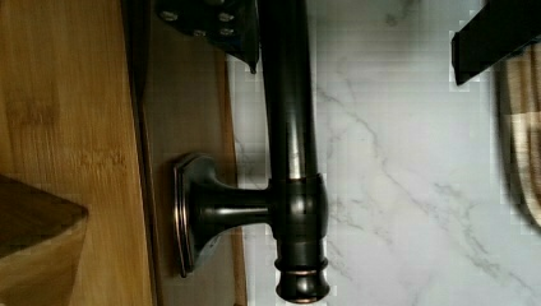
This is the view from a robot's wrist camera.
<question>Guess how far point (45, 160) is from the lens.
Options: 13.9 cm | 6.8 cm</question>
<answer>13.9 cm</answer>
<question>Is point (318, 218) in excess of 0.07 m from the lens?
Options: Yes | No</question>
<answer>Yes</answer>
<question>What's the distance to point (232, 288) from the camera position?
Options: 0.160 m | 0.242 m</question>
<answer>0.242 m</answer>
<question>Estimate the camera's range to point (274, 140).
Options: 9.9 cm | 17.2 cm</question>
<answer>17.2 cm</answer>
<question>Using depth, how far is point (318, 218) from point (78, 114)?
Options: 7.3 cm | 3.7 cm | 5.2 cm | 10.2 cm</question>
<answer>10.2 cm</answer>
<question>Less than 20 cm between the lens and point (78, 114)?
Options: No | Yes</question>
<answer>Yes</answer>
